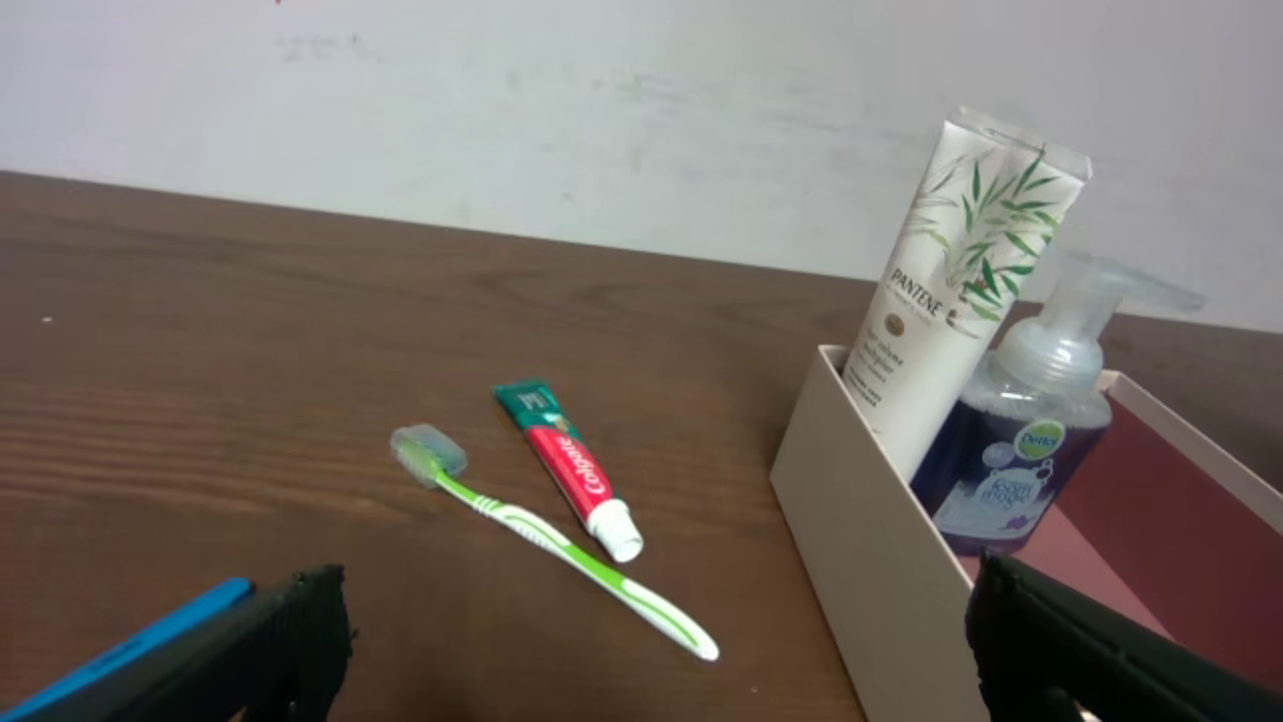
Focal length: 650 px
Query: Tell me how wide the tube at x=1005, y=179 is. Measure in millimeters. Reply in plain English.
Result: The breadth of the tube at x=1005, y=179 is about 53 millimeters.
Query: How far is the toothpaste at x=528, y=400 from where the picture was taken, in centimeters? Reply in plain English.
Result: The toothpaste at x=528, y=400 is at a depth of 37.6 centimeters.
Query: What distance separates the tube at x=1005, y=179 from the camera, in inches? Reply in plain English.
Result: In camera coordinates, the tube at x=1005, y=179 has a depth of 9.4 inches.
